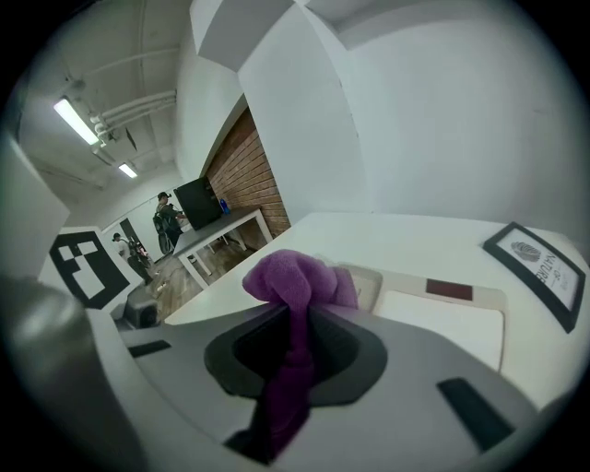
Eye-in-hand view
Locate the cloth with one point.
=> (293, 282)
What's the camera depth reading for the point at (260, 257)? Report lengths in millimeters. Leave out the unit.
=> 350
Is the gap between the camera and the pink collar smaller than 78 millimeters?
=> not in this picture
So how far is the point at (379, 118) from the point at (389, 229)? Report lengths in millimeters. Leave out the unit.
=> 255
